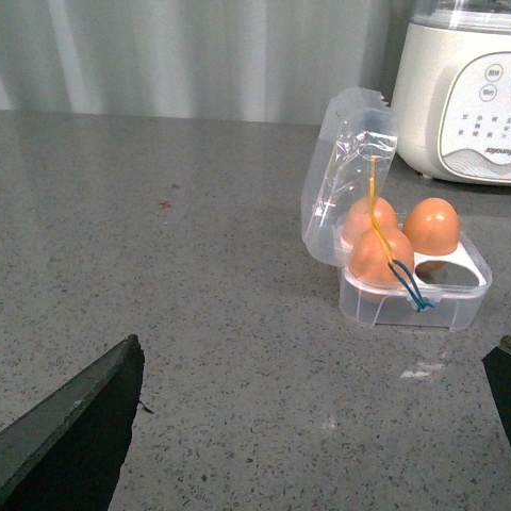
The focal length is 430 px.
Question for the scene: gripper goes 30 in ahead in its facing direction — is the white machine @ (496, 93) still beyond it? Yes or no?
no

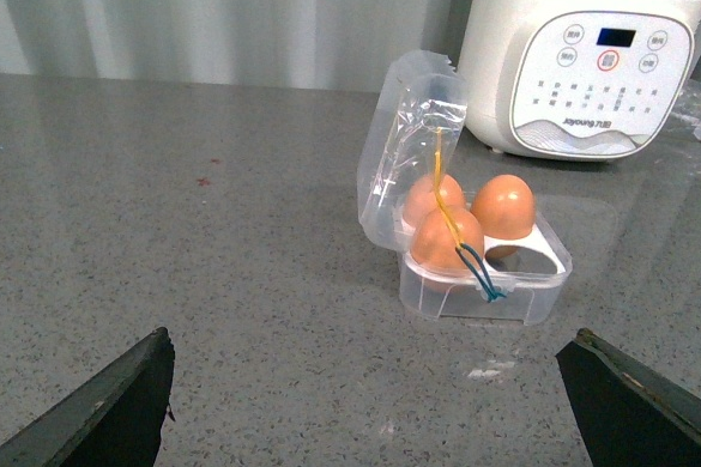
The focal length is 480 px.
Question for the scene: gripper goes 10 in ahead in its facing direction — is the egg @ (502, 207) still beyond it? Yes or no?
no

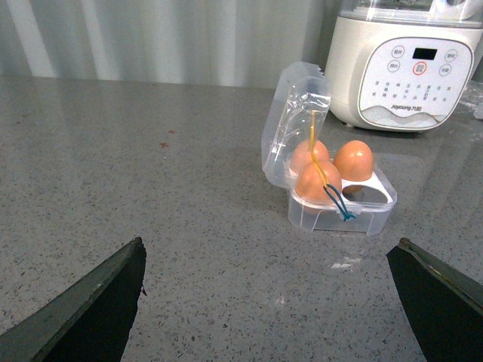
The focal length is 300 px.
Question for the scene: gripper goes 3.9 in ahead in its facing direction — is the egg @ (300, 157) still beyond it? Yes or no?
yes

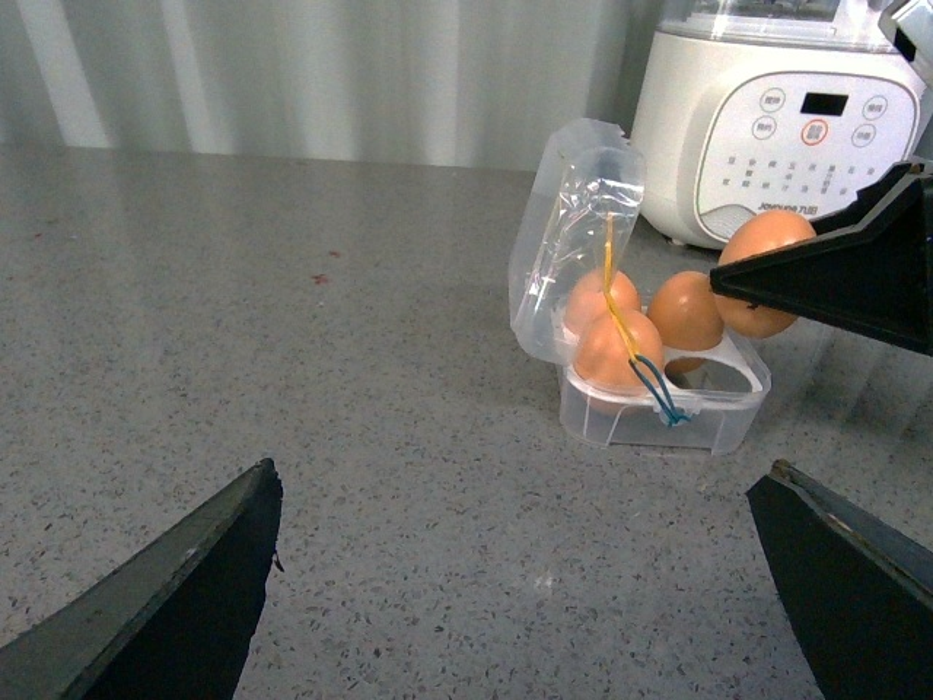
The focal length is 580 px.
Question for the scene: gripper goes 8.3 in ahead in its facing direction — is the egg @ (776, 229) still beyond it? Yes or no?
no

